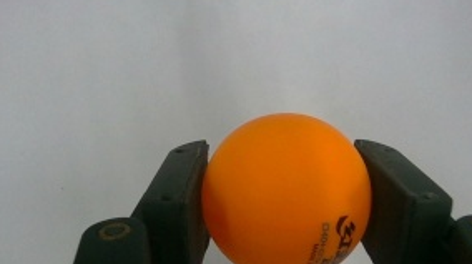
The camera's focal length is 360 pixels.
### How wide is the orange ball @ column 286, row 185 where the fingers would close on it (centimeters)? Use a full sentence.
The span of the orange ball @ column 286, row 185 from edge to edge is 4.2 centimeters.

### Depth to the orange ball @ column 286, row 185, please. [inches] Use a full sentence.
The z-distance from the camera to the orange ball @ column 286, row 185 is 3.2 inches.

